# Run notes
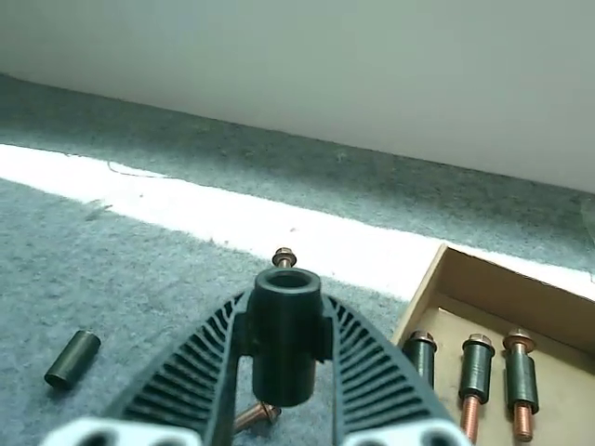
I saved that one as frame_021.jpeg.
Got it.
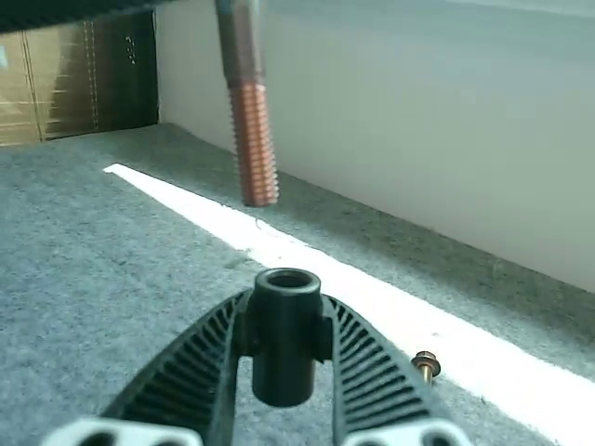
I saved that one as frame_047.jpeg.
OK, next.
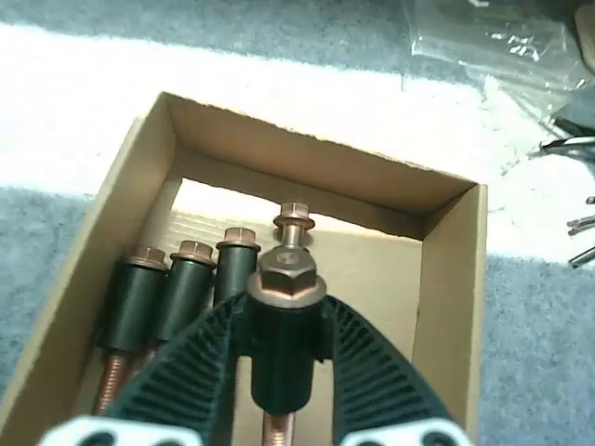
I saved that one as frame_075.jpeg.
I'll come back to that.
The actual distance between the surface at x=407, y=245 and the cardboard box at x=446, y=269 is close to 3.2 centimetres.
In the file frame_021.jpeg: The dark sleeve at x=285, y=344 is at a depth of 11.4 centimetres.
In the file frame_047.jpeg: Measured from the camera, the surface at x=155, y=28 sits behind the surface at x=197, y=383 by 61.1 centimetres.
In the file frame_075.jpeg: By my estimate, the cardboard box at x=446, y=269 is 19.4 centimetres from the camera.
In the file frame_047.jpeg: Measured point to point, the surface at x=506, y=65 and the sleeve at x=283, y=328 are 39.7 centimetres apart.
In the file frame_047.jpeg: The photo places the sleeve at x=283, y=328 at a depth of 10.9 centimetres.
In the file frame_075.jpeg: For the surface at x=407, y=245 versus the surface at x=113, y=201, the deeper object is the surface at x=407, y=245.
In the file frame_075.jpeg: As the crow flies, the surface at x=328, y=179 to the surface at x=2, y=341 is 15.9 centimetres.
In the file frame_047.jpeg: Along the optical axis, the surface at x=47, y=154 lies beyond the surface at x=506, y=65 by 17.1 centimetres.
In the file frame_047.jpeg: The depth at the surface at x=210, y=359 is 9.2 centimetres.
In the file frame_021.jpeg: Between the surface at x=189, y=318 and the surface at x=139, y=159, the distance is 23.8 centimetres.
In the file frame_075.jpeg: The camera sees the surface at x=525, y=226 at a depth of 24.4 centimetres.
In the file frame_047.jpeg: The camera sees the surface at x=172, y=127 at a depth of 74.3 centimetres.
